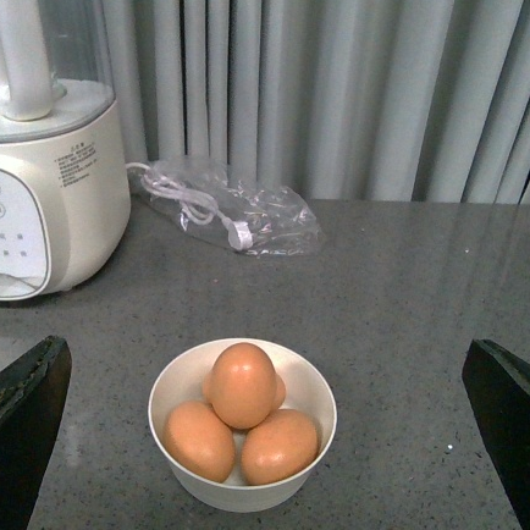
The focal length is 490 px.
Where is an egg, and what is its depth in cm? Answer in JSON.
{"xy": [243, 384], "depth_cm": 29.2}
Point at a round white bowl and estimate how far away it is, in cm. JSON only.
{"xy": [307, 376], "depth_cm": 33.6}
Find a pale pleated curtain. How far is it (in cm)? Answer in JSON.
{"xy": [377, 66], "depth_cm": 61.2}
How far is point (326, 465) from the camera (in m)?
0.324
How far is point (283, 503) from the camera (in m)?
0.301
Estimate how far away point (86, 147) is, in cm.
41.9
